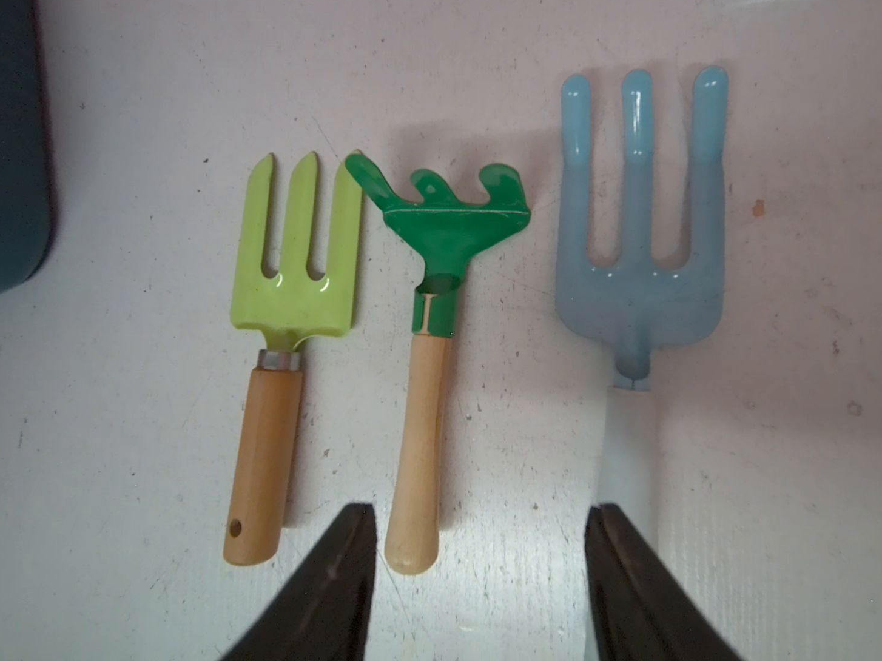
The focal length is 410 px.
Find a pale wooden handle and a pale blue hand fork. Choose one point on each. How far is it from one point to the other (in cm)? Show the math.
Pale wooden handle: pixel (275, 386), depth ≈ 19.0 cm
Pale blue hand fork: pixel (636, 305), depth ≈ 16.3 cm
Gap across the image ≈ 16.2 cm
Depth gap = 19.0 − 16.3 = 2.7 cm
Total distance = √(gap across the image² + depth gap²) = √(16.2² + 2.7²) = 16.4 cm
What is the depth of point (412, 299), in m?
0.197
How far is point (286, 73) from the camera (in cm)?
22.6
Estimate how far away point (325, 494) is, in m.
0.199
